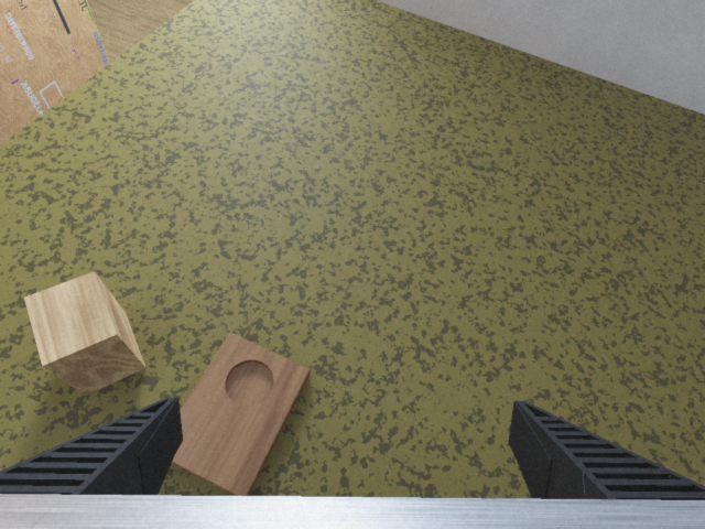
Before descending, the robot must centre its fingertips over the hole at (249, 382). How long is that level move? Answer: About 5.3 centimetres
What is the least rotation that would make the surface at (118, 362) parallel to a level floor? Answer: About 90 degrees
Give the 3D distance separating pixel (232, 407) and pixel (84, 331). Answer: About 7.4 centimetres
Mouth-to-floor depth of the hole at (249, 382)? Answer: About 0.4 centimetres
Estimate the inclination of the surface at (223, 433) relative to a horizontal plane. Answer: About 0 degrees
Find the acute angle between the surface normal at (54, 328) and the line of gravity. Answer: About 0 degrees
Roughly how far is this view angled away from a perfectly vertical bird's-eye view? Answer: About 32 degrees
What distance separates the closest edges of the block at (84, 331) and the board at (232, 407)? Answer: About 3.0 centimetres
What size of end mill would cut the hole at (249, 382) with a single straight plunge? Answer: About 2.4 centimetres
